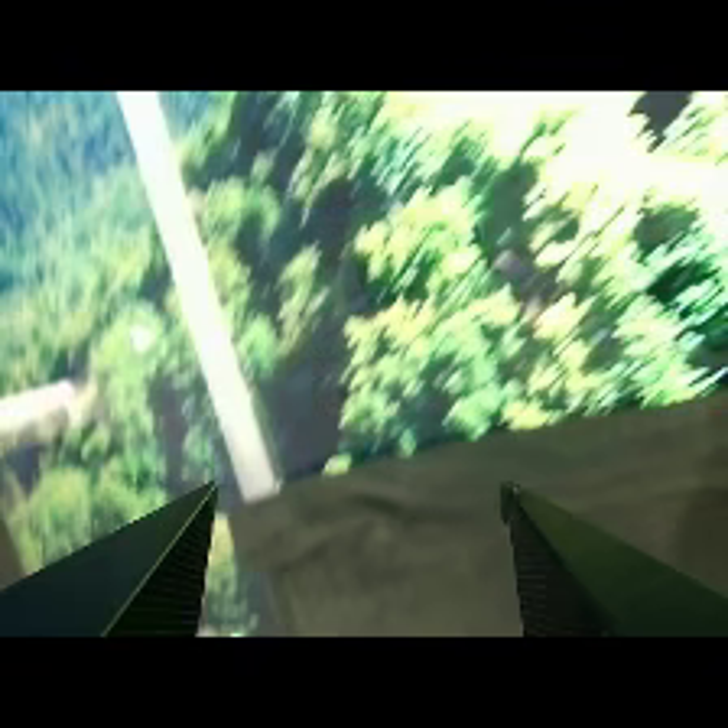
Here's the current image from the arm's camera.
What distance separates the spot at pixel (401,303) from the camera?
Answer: Close to 0.323 metres.
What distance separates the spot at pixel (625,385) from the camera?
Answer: Close to 0.283 metres.
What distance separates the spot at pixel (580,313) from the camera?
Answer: Close to 0.285 metres.
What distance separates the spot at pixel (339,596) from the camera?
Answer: Close to 0.385 metres.
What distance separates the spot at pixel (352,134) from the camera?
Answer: Close to 0.315 metres.
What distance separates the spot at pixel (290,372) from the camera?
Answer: Close to 0.363 metres.
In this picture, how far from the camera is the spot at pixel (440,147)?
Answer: About 0.297 metres from the camera.
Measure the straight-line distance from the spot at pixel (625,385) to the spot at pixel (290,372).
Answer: About 0.150 metres apart.
